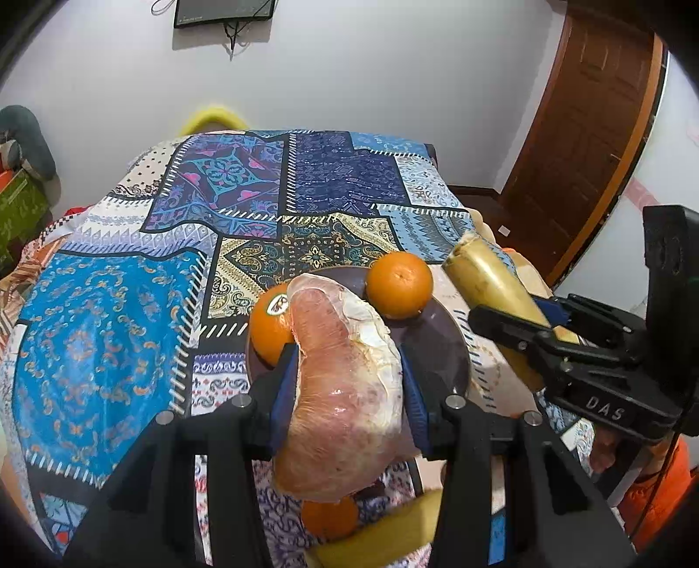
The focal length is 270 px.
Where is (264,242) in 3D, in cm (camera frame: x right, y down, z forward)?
(-10.6, -4.8, 31.5)

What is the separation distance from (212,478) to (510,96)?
7.091ft

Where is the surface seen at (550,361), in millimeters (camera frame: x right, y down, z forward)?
(91, 36, 93)

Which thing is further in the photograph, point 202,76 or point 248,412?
point 202,76

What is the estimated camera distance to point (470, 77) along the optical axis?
3.695 feet

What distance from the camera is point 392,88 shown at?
108.8 cm

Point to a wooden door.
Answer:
(586, 130)

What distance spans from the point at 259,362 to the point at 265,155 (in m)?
0.376

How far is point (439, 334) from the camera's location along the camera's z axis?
0.249 m

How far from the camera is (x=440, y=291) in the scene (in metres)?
0.309

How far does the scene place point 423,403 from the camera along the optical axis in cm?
7.7

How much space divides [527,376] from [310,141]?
528 mm

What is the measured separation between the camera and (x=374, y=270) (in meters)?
0.246

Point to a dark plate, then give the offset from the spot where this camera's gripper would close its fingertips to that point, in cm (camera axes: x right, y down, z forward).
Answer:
[441, 344], offset (8.7, 2.6, 11.2)

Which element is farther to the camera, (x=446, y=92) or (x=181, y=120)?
(x=446, y=92)

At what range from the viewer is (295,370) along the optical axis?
105 mm

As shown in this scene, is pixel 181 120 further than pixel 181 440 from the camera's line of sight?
Yes

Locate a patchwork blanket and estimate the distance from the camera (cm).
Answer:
(174,244), 25.5 cm

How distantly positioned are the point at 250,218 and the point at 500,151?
6.870 ft

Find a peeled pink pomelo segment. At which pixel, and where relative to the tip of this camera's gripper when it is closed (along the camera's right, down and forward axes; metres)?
(344, 385), offset (-0.002, 0.004, -0.034)

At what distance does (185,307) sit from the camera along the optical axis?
0.213m
